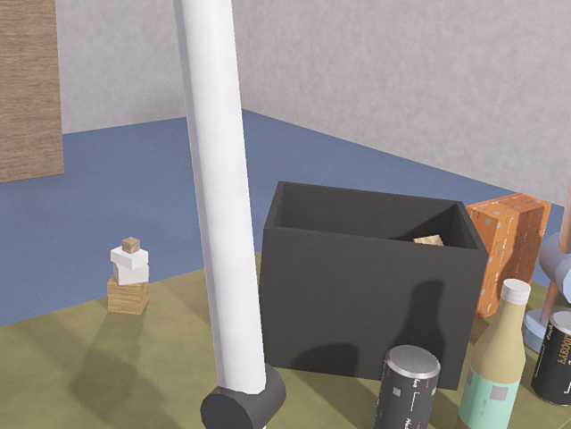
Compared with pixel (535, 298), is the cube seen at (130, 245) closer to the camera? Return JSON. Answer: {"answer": true}
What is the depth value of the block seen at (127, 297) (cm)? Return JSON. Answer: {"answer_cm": 99.2}
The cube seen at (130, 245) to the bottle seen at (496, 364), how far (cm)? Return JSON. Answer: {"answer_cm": 56.9}
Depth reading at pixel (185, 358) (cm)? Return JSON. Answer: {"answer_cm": 90.5}
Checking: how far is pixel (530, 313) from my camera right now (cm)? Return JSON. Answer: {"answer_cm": 105.1}
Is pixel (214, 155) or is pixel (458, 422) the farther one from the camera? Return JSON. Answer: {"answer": "pixel (458, 422)"}
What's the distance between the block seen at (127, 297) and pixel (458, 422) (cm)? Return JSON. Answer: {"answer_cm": 53.6}
